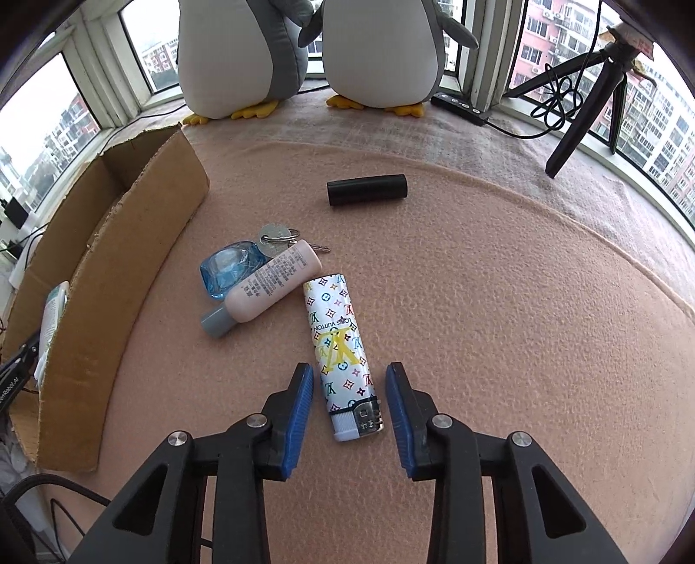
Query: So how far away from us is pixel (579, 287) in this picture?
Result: Somewhere near 13.7cm.
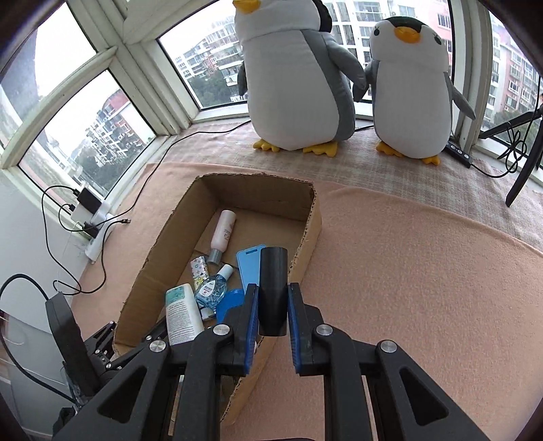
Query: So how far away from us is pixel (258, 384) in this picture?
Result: Somewhere near 17.3cm.
